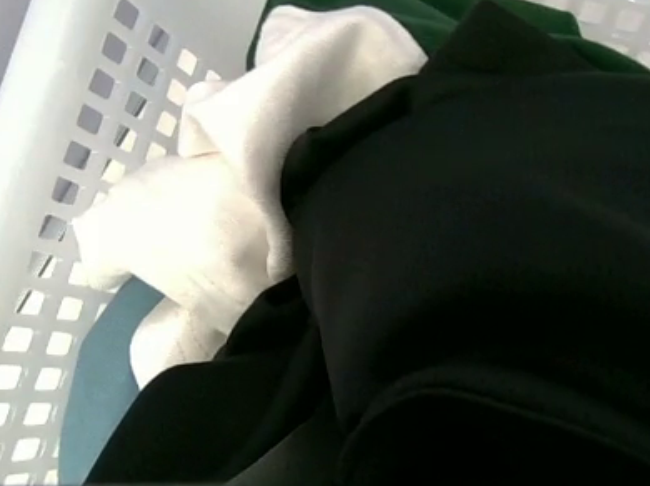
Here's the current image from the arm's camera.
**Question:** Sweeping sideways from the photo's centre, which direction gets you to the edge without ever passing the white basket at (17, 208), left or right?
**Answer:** Right

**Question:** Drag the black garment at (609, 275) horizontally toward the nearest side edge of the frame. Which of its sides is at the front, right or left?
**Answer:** Right

